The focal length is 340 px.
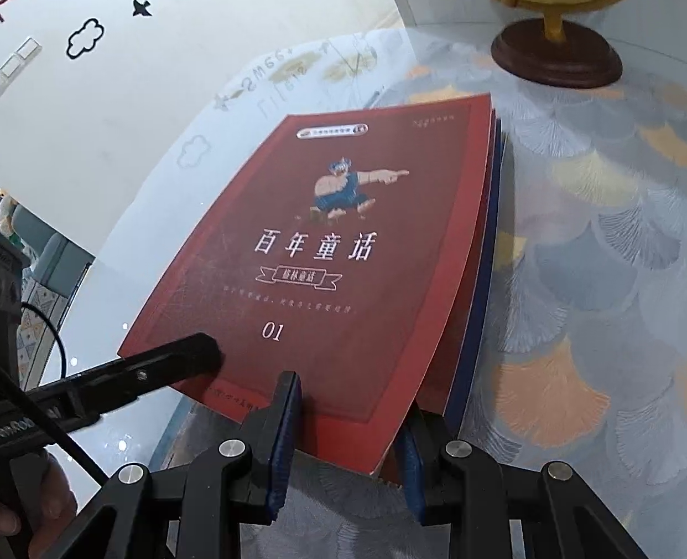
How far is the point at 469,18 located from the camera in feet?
1.035

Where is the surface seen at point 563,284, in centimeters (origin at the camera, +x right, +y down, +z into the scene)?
(10.7, 0.1, 14.2)

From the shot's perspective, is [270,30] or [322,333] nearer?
[322,333]

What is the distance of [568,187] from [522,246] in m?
0.054

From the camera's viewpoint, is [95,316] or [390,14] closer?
[95,316]

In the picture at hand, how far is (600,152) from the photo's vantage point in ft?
0.541

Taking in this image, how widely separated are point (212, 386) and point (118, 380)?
0.044m

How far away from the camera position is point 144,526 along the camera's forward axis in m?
0.048

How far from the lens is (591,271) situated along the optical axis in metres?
0.138

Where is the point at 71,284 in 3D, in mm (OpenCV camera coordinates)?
(-1049, 4, 1012)

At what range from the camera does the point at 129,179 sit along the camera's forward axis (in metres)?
1.078

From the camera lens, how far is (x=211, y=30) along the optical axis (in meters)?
1.111

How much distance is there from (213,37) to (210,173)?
129.2 centimetres

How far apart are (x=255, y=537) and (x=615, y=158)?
0.311 meters

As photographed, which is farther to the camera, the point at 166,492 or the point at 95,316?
the point at 95,316

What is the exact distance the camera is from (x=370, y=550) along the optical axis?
11.9 cm

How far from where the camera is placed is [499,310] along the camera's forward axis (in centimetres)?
15.1

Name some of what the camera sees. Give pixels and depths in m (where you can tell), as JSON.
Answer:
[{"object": "patterned tablecloth", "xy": [640, 264]}, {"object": "dark red book", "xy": [336, 264], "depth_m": 0.152}]
